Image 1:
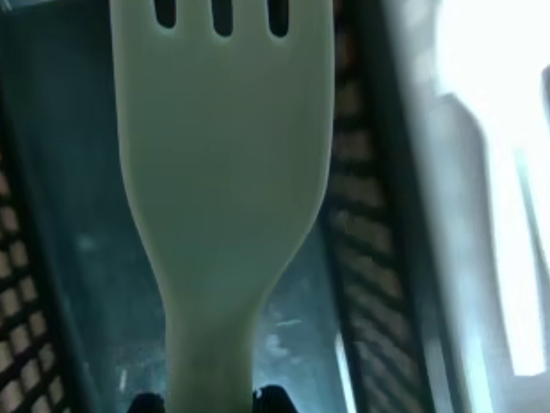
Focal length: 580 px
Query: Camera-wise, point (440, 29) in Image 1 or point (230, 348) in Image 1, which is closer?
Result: Point (230, 348) in Image 1, it seems.
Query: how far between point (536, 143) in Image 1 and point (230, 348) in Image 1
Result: That's roughly 18.0 cm.
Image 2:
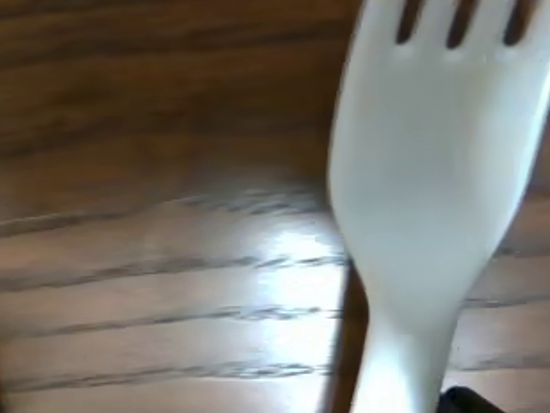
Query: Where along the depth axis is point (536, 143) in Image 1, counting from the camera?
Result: About 22.2 cm from the camera.
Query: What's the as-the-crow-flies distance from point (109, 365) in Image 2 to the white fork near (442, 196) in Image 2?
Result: It comes to 5.9 cm.
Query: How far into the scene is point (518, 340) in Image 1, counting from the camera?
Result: Estimated at 23.3 cm.
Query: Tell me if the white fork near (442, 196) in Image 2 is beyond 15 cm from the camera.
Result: No
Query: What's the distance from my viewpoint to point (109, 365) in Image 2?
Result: Roughly 9.4 cm.
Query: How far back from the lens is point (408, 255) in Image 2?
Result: Point (408, 255) in Image 2 sits about 8.8 cm away.
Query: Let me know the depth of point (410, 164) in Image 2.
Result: It's 8.1 cm away.
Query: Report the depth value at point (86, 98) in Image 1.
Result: Looks like 20.0 cm.
